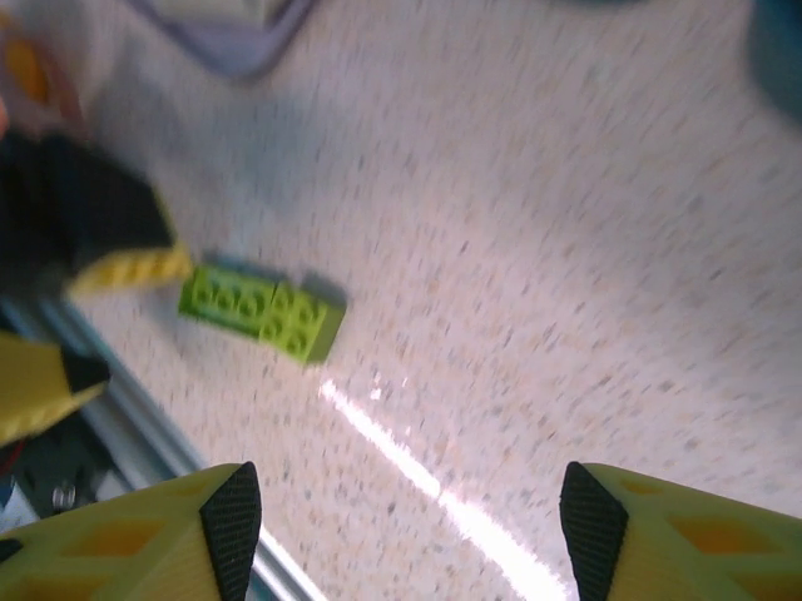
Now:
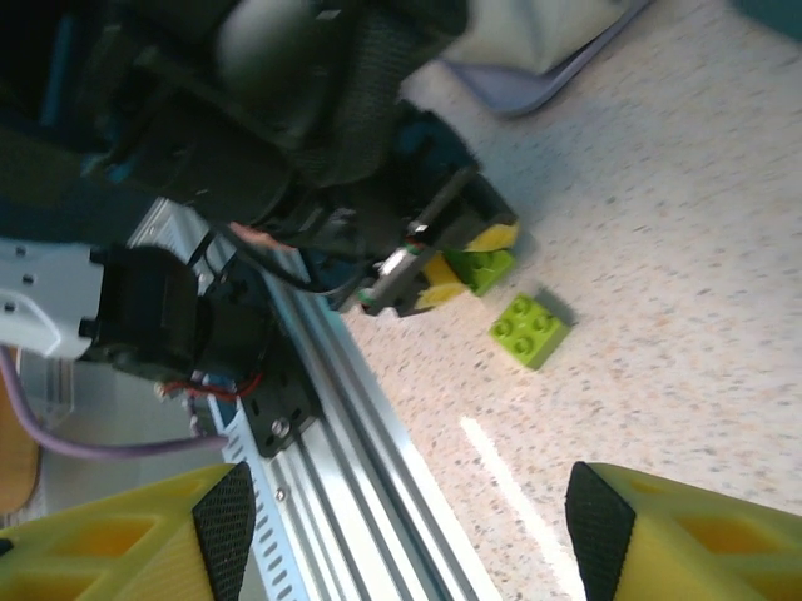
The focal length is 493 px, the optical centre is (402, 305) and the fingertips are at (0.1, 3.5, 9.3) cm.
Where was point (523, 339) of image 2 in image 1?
[294, 336]
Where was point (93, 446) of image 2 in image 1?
out of view
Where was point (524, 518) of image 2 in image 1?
[343, 524]
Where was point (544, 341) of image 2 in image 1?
[316, 334]
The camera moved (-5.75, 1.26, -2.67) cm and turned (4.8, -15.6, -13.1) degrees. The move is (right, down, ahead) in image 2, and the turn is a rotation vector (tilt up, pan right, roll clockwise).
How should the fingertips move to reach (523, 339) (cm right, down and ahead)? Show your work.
Match in image 1: (294, 336)
Lens distortion: small
Corrected for the turn = (294, 336) rotated by (-4.8, 15.6, 13.1) degrees = (420, 367)
Shift in x = 420 - 523 = -103 px
Pixels from centre = 420 - 402 = 18 px
Depth = (focal length * move right - pixels from centre * move ahead) / shift = (493 * (-5.75) - 18 * (-2.67)) / (-103) = (-2834.75 - (-48.06)) / (-103) = -2786.69 / (-103) = 27.1 cm
Right of the camera = (x - centre x) * depth / focal length = (523 - 402) * 27.1 / 493 = 6.7 cm
Down from the camera = (y - centre y) * depth / focal length = (339 - 305) * 27.1 / 493 = 1.9 cm
Offset = (right, down, depth) - fingertips = (6.7, 1.9, 27.1) - (0.1, 3.5, 9.3) = (6.6, -1.6, 17.8) cm
Would closing now pinch that exact spot? no
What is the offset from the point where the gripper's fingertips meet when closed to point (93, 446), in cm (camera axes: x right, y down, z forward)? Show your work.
Match in image 1: out of view, so can't triangulate
Depth by eye ≈ 26.8 cm
Right of the camera ≈ -17.1 cm
Down from the camera ≈ 7.8 cm
Offset = (right, down, depth) - fingertips = (-17.1, 7.8, 26.8) - (0.1, 3.5, 9.3) = (-17.2, 4.3, 17.5) cm
Would closing now pinch that exact spot? no
